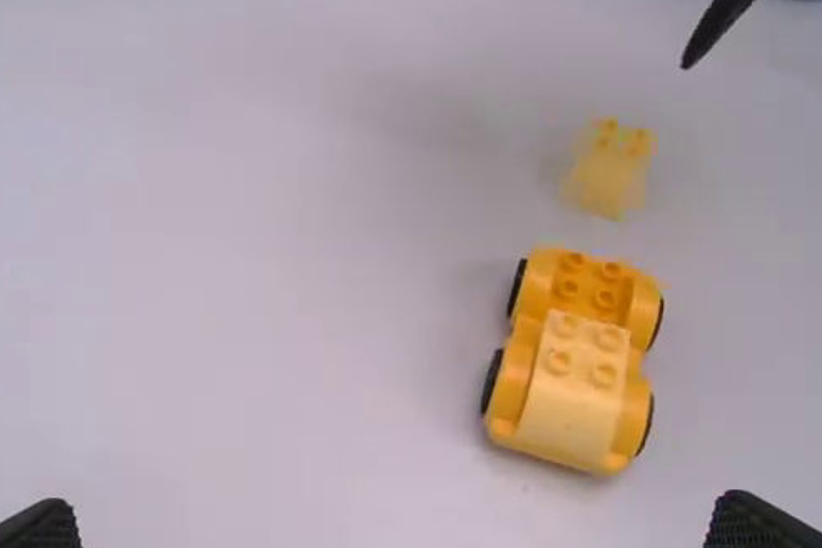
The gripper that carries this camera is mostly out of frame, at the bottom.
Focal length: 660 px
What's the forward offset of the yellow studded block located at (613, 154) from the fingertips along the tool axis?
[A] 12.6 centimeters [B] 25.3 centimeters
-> [B]
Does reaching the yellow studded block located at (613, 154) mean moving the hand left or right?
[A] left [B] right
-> [B]
